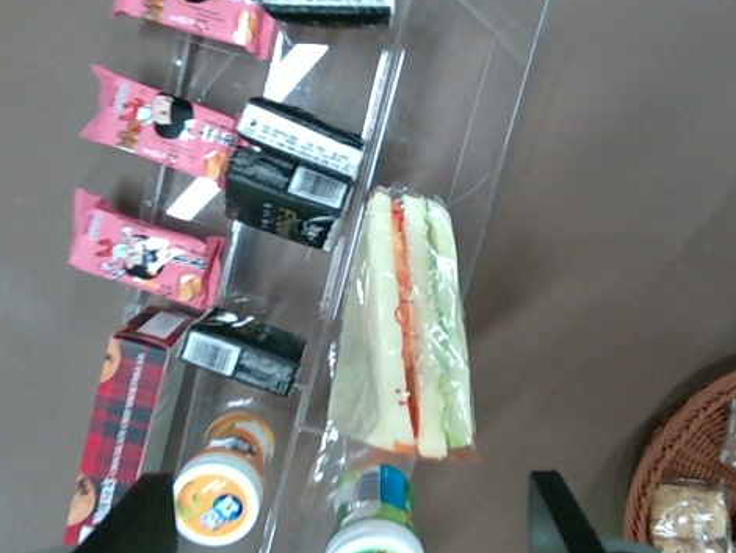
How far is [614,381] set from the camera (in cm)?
52.4

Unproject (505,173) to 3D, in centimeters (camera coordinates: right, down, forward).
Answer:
(11.3, -8.5, 49.2)

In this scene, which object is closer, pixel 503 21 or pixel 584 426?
pixel 503 21

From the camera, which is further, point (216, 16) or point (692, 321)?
point (692, 321)

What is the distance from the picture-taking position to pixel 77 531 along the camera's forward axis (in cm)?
43.8

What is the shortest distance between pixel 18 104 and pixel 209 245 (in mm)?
205

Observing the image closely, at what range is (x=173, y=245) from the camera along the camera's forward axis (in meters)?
0.441

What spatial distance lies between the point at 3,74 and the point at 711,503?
2.216ft

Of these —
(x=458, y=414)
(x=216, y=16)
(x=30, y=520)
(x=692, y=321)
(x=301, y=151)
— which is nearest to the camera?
(x=458, y=414)

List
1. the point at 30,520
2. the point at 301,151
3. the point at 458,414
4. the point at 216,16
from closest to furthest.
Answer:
1. the point at 458,414
2. the point at 301,151
3. the point at 216,16
4. the point at 30,520

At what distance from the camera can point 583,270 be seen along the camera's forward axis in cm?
50.6

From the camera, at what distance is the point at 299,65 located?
47.8cm

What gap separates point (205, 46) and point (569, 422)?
1.450ft

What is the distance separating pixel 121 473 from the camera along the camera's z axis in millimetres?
428

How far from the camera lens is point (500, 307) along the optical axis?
515mm

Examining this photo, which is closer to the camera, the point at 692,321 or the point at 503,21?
the point at 503,21

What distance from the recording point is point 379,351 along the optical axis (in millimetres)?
282

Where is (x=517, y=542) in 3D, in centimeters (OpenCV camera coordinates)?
(14.0, 24.9, 55.7)

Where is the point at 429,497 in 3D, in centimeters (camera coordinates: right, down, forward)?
(5.7, 20.2, 55.0)

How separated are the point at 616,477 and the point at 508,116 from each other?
0.339m

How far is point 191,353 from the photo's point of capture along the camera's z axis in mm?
375

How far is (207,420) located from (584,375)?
12.88 inches

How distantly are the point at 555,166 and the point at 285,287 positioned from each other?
245mm
